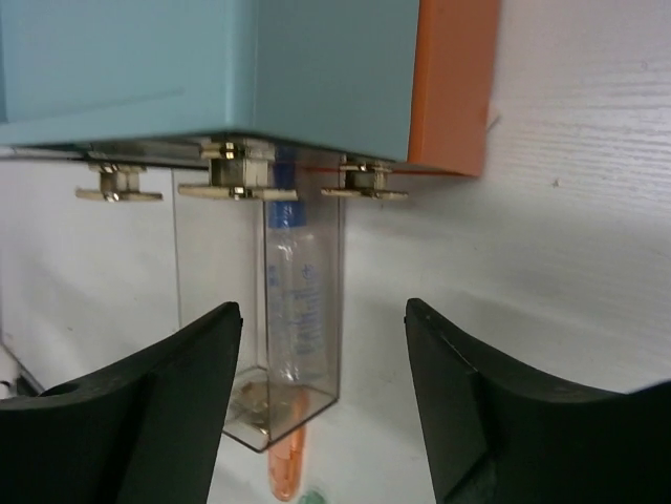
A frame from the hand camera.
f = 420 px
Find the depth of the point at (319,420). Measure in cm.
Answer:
I'd say 27.4 centimeters.
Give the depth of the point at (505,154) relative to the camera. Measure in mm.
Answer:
Maybe 189 millimeters.
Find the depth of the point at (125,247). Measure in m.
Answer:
About 0.415 meters.
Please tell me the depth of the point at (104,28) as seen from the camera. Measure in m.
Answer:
Somewhere near 0.109 meters.
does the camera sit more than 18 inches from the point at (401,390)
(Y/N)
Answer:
N
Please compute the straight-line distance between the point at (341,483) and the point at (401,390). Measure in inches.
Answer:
approx 3.4 inches
